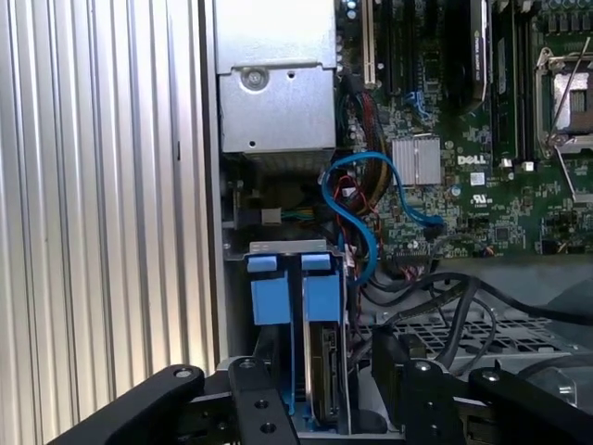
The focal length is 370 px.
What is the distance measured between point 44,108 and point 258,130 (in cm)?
29.2

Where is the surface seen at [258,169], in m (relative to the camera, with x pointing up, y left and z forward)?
(0.041, 0.026, 0.256)

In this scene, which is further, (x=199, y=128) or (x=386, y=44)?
(x=199, y=128)

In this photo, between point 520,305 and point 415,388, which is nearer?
point 415,388

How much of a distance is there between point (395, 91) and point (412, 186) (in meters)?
0.089

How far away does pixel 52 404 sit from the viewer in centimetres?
37.1

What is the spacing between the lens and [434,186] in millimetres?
343

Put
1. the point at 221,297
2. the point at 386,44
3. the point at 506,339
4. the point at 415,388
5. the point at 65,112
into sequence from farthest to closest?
the point at 65,112 → the point at 386,44 → the point at 506,339 → the point at 221,297 → the point at 415,388

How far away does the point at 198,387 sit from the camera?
3.91 inches

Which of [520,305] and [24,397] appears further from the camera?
[24,397]

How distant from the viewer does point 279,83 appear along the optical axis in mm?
199

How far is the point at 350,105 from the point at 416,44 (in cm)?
9.2

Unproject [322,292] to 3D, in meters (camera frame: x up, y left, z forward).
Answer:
(-0.037, -0.016, 0.211)

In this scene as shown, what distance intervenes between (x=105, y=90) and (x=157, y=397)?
1.193ft

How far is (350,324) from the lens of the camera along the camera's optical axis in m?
0.275

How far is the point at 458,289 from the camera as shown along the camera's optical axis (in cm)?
34.0

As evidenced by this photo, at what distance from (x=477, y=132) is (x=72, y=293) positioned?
427 millimetres

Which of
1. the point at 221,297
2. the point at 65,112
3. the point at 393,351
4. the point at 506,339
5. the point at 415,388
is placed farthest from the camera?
the point at 65,112

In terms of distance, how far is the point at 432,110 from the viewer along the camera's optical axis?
339mm

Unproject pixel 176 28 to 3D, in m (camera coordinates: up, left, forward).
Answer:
(0.200, 0.120, 0.365)

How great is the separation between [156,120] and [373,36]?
22.4 cm

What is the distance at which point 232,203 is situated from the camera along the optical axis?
0.744 feet

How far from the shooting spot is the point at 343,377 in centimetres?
22.1
